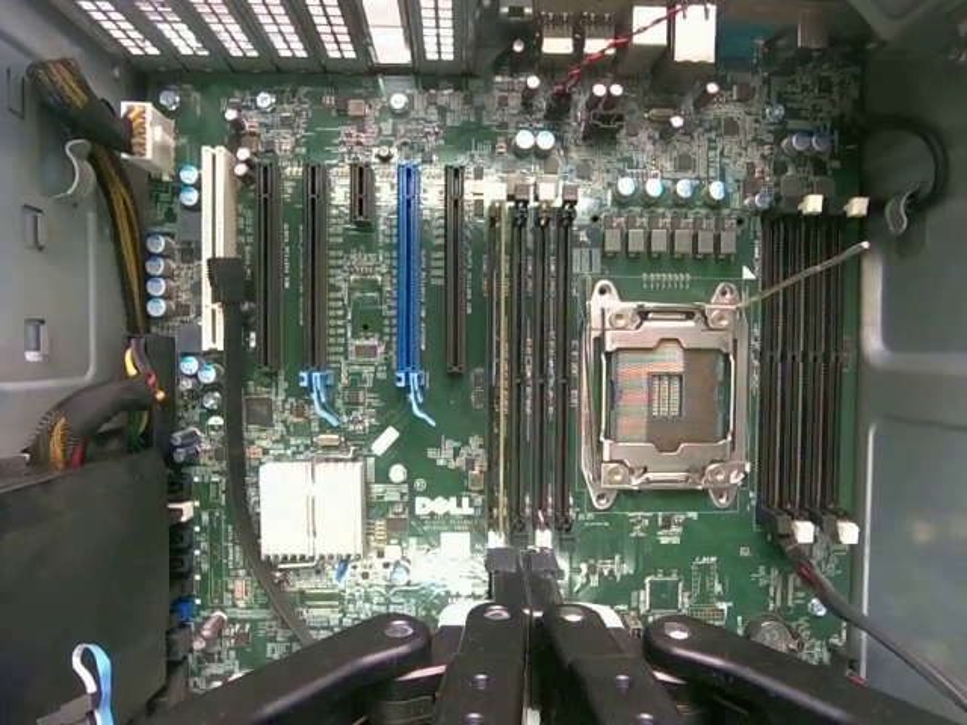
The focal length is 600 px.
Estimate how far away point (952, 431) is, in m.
0.226
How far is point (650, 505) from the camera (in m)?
0.272
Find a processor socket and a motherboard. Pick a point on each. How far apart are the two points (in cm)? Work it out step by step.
Processor socket: at (662, 366), depth ≈ 26.8 cm
Motherboard: at (508, 351), depth ≈ 26.7 cm
Gap across the image ≈ 7.0 cm
Depth gap = 26.8 - 26.7 = 0.1 cm
Distance = √(gap across the image² + depth gap²) = √(7.0² + 0.1²) = 7.0 cm
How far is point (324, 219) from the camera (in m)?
0.262
